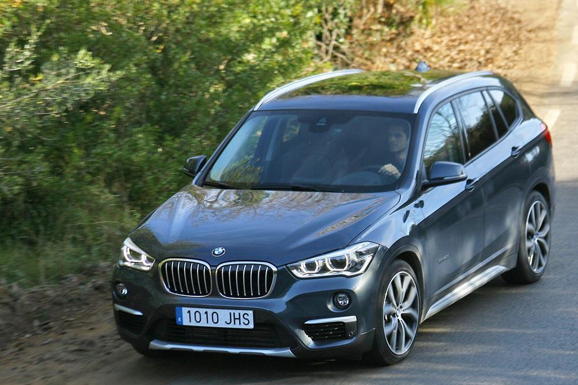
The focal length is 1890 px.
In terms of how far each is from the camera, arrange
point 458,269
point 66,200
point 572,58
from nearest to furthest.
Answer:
point 458,269
point 66,200
point 572,58

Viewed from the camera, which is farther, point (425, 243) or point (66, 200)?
point (66, 200)

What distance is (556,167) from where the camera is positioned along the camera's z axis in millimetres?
24466

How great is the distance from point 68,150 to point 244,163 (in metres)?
5.22

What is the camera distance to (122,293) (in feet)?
40.9

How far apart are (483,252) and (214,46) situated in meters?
8.45

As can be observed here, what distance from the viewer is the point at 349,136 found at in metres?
14.1

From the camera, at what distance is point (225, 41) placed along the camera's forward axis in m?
22.4

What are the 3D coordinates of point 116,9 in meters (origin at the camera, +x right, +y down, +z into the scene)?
(-1.96, -2.08, 21.51)

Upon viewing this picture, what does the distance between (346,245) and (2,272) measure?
16.7ft

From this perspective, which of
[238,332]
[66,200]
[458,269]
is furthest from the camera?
[66,200]

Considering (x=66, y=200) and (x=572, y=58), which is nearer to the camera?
(x=66, y=200)

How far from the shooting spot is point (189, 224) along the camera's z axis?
12.7 metres

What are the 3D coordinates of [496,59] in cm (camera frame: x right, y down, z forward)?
(392, -251, 3566)

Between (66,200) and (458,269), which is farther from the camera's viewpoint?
(66,200)

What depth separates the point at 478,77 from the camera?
16346 mm

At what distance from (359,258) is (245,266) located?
742 millimetres

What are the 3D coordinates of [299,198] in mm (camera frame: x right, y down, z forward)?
(75, 41, 13125)

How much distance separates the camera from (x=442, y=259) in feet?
44.3

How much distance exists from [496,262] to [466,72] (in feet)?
6.92

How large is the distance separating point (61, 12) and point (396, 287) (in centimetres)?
867

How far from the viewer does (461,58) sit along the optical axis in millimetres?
35299

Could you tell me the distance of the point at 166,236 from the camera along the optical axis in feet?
41.1
